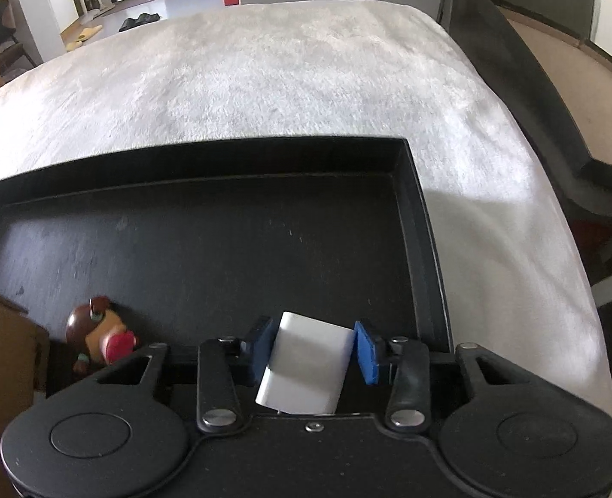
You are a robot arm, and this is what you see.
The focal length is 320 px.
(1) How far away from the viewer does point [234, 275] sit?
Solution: 16.6 cm.
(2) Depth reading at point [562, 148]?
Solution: 23.7 cm.
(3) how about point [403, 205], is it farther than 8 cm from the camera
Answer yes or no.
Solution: Yes.
